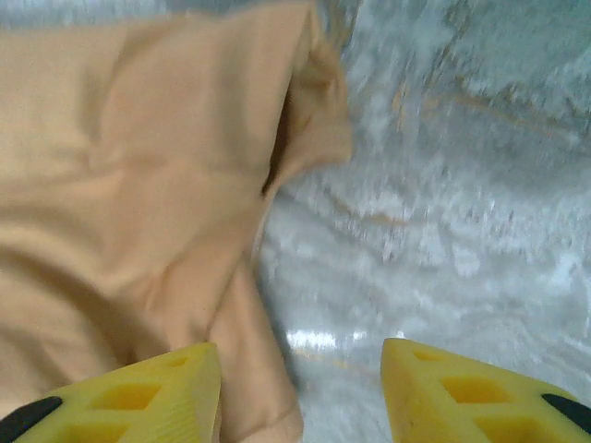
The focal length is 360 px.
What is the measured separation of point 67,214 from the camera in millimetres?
133

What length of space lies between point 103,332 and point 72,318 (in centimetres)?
1.3

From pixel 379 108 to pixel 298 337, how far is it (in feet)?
0.35

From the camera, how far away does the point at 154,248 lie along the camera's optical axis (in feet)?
0.44

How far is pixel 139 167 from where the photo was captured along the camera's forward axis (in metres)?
0.13

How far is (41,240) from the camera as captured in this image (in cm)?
13.1

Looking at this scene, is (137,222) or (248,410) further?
(248,410)

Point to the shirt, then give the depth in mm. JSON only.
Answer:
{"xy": [138, 203], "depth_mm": 131}

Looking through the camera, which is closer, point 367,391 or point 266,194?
point 266,194

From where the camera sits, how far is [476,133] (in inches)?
5.97

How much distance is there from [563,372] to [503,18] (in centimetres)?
16.5

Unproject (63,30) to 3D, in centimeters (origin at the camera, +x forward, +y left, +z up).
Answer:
(12.7, 8.3, 6.8)

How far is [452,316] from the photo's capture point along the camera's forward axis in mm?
168

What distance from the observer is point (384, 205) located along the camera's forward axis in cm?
15.7

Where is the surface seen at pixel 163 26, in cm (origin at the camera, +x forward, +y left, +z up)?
(12.7, 4.7, 7.0)

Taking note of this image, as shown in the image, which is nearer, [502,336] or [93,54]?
[93,54]

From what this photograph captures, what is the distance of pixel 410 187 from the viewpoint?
0.16 metres

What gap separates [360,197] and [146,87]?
0.09 m
